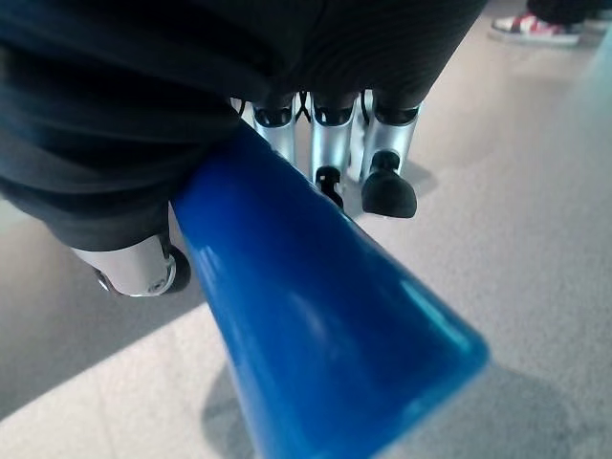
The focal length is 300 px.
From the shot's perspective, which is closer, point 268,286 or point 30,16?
point 30,16

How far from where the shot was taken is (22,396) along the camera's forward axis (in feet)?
1.139

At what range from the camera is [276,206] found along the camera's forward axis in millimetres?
83

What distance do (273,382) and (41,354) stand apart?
448 millimetres

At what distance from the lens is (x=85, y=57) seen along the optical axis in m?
0.047

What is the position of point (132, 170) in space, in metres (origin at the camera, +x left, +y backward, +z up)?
(0.034, -0.066, 0.016)

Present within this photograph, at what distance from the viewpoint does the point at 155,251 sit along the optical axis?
0.097m

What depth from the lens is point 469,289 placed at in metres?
0.406

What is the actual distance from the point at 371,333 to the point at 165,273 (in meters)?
0.073

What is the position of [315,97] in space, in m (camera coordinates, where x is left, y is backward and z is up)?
(-0.010, -0.128, 0.063)

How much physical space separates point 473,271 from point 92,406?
1.649 ft

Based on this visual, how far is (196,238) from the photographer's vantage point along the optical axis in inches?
3.52

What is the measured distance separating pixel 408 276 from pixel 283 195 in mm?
40

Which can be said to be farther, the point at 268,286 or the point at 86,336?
the point at 86,336

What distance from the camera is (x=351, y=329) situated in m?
0.065

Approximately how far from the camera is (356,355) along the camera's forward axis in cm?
6.2

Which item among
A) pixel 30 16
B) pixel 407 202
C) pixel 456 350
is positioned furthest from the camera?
pixel 407 202

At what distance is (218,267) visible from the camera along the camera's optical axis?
8.1 cm

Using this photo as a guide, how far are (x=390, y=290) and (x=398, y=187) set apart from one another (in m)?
0.075

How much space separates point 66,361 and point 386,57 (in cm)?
45.5

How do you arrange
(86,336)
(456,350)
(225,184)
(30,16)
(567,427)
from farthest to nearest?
1. (86,336)
2. (567,427)
3. (225,184)
4. (456,350)
5. (30,16)

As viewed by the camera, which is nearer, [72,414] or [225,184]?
[225,184]

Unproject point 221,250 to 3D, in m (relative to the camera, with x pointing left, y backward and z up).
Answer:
(0.019, -0.082, -0.001)
